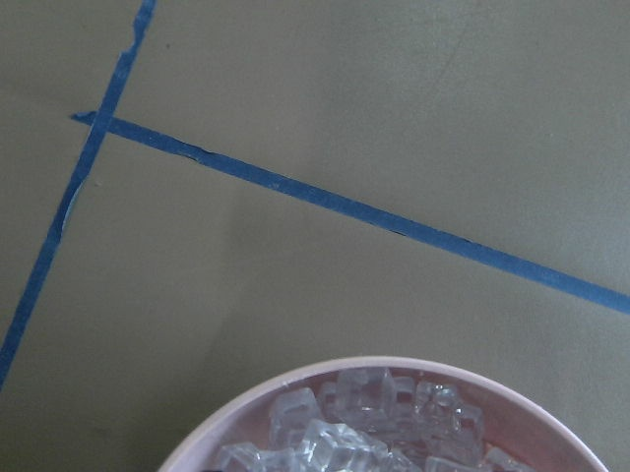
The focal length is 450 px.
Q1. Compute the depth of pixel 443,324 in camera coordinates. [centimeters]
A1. Approximately 26.2 cm.

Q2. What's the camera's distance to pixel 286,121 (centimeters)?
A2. Approximately 27.5 cm.

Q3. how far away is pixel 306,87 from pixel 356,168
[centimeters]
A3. Approximately 5.9 cm.

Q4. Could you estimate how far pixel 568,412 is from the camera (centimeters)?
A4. Approximately 25.6 cm.

